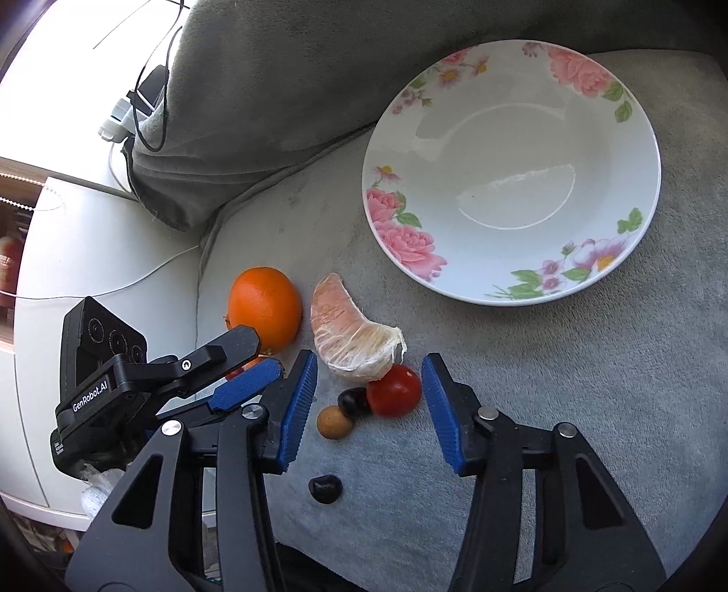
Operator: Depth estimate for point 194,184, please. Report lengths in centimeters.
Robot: 32.7 centimetres
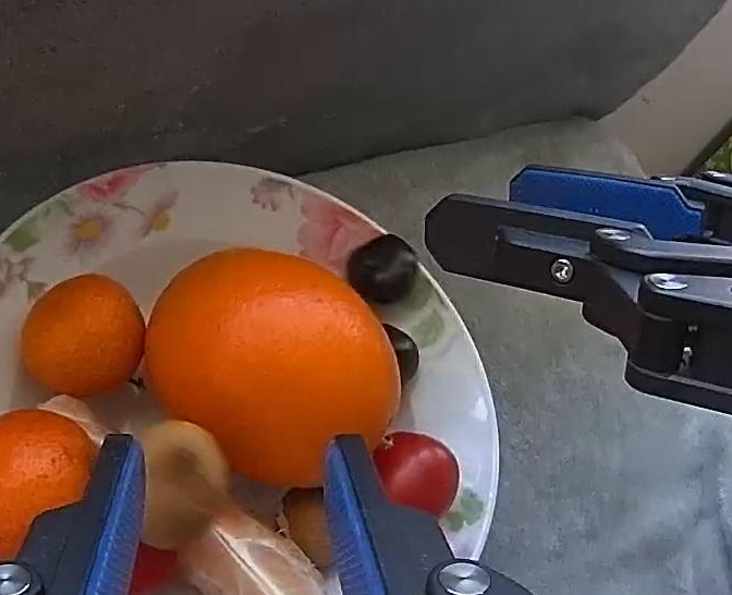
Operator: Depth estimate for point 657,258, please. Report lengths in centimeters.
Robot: 11.6 centimetres
